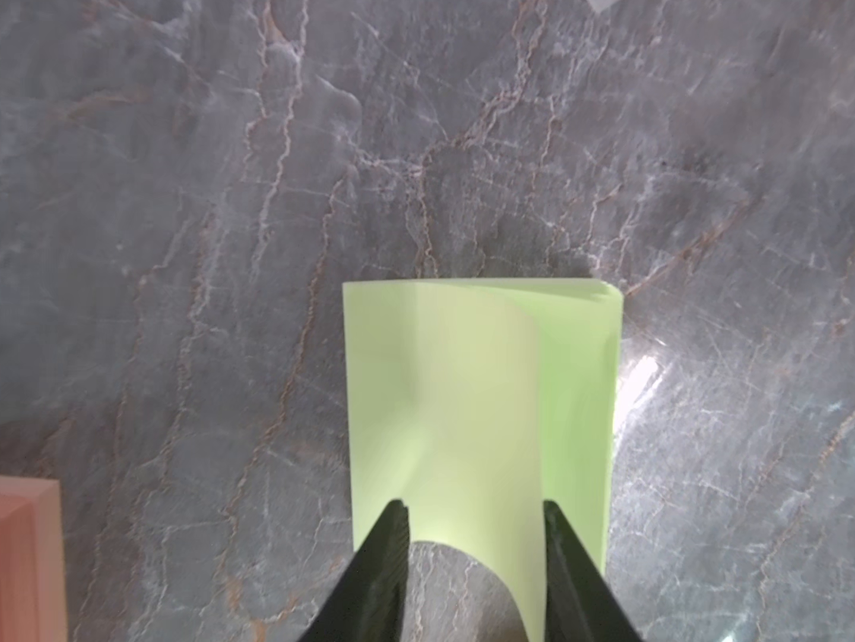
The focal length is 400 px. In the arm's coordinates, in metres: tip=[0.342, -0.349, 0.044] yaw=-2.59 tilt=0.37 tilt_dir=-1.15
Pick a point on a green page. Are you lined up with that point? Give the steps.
Green page: at (455, 409)
Where the gripper would land: (461, 459)
Error right in the image ≈ -0.001 m
Error up in the image ≈ 0.015 m
Image right, in the arm's axes = (cos(yaw), sin(yaw)) = (cos(-2.59), sin(-2.59)) = (-0.852, -0.524)
Image up, in the arm's axes = (-sin(yaw), cos(yaw)) = (0.524, -0.852)
Move = error right × image right + error up × image up = -0.001 × (-0.852, -0.524) + 0.015 × (0.524, -0.852) = (0.009, -0.012) m
New position = tip + move = (0.342, -0.349) + (0.009, -0.012) = (0.351, -0.361) m
Distance to move = √(0.009² + (-0.012)²) = 0.015 m
Lined up (within 0.02 m)? 0.015 < 0.02, so yes
